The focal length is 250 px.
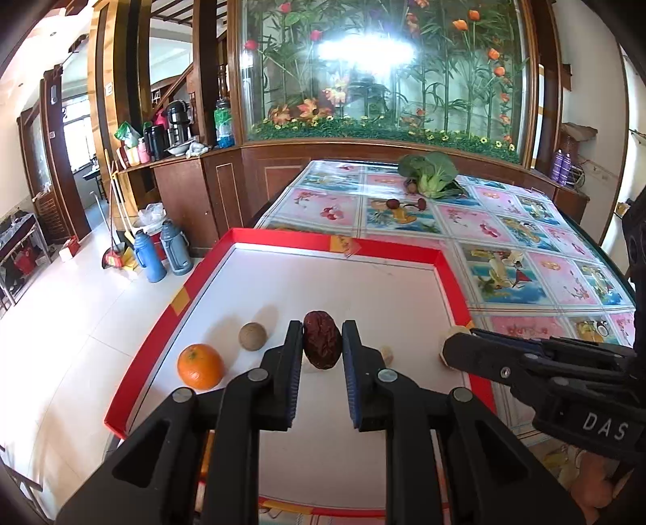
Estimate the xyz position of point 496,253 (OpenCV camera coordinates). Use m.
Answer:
(0.272, -0.020, 0.314)

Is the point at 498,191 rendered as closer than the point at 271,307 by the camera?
No

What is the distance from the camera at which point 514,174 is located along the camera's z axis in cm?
110.0

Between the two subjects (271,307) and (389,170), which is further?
(389,170)

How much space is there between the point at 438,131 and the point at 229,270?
1.415 m

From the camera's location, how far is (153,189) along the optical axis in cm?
163.4

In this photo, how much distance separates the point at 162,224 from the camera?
1368mm

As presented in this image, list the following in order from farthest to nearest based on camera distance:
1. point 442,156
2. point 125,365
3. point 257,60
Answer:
1. point 257,60
2. point 125,365
3. point 442,156

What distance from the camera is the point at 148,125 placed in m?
1.334

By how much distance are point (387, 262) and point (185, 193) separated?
1.469 metres

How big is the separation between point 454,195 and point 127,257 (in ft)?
7.303

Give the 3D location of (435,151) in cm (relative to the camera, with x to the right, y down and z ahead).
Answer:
(24.6, -24.4, 44.8)

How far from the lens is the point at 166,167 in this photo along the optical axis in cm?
124.0

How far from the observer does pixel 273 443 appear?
129 mm

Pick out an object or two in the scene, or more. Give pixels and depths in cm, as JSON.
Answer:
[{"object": "red-rimmed white tray", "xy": [343, 247], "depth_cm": 28.8}, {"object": "brown round fruit", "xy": [252, 336], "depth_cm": 18.2}, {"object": "dark red wrinkled date", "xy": [322, 344], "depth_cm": 11.2}, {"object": "fruit-patterned cloth", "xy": [505, 230], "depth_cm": 37.4}, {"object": "green leafy vegetable", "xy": [430, 174], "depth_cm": 45.4}]

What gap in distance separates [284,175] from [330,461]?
1429 mm

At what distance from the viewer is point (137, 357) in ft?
0.472

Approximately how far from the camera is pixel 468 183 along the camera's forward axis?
55.6 cm
